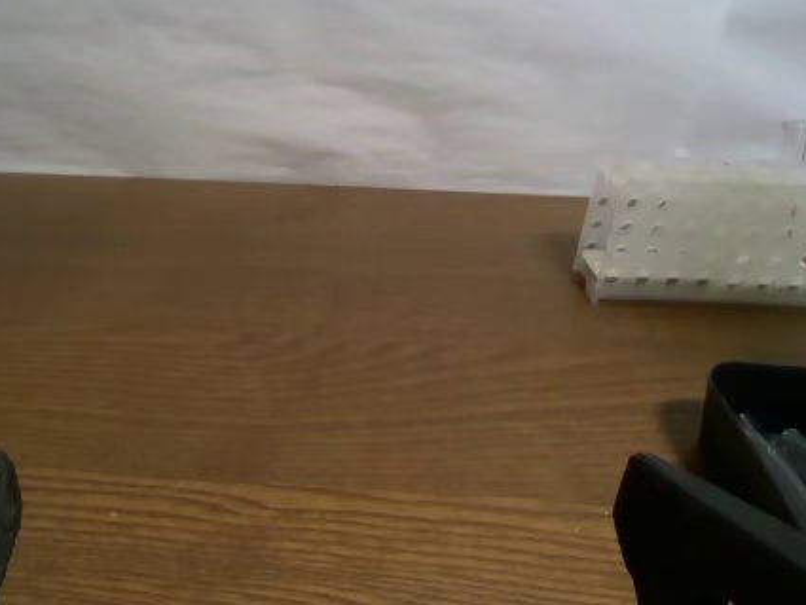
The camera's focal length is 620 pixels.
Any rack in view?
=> Yes
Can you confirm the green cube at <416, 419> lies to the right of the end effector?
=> This photo doesn't show any green cube.
